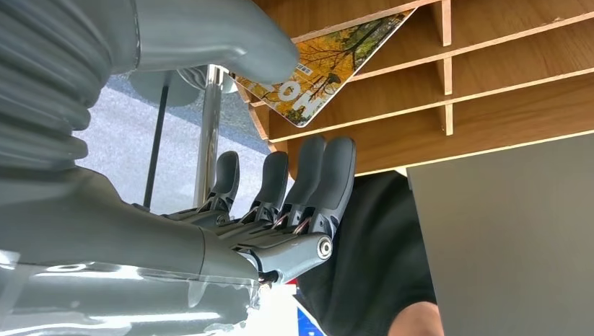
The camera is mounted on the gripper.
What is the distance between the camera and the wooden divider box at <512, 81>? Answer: 16.2 centimeters
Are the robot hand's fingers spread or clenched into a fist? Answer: Spread, not clenched
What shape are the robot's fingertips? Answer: They are elongated with rounded ends.
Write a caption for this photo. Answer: A grey robotic hand reaches toward a wooden compartment unit holding a colourful printed card.
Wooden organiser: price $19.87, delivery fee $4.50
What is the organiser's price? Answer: $19.87
